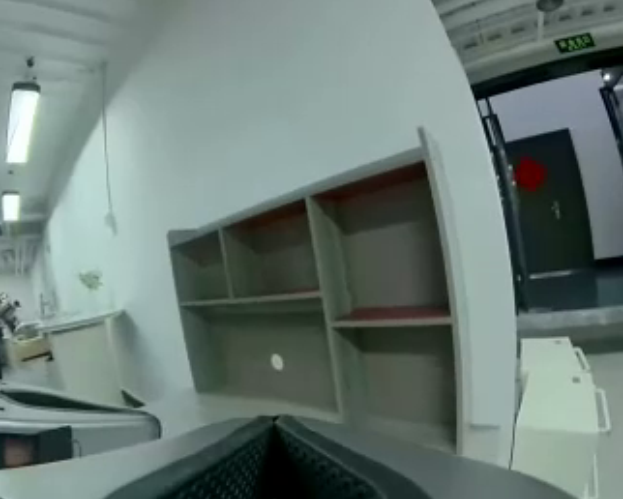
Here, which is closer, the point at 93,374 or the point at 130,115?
the point at 93,374

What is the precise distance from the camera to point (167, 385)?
49.61 inches

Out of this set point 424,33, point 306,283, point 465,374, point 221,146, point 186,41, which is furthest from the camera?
point 186,41

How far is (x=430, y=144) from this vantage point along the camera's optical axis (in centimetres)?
48.9

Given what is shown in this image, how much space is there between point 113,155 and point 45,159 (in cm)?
199.1

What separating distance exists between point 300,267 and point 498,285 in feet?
1.538

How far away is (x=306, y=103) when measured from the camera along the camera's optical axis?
2.386ft

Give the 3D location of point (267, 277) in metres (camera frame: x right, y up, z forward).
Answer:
(-0.128, -0.082, 0.844)

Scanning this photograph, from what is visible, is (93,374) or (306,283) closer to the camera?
(306,283)

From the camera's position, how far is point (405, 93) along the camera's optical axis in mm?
590

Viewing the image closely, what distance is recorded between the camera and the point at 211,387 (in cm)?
96.0

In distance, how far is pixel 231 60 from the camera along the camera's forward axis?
0.874m

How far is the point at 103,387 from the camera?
1119 mm

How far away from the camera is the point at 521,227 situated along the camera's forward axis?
306.2 centimetres

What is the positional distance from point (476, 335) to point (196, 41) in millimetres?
1350

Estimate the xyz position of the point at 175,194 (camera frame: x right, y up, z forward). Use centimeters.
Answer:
(-55.0, 23.1, 110.0)

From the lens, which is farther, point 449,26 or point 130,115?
point 449,26

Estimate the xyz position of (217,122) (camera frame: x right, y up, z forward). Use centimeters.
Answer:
(-31.3, 43.8, 92.7)

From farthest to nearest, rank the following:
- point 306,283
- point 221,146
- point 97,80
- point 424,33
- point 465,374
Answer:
point 97,80 → point 221,146 → point 306,283 → point 424,33 → point 465,374

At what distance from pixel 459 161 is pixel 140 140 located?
1394mm

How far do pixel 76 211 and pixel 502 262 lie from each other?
2768 mm

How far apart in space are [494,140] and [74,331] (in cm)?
414.8

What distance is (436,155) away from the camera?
20.22 inches
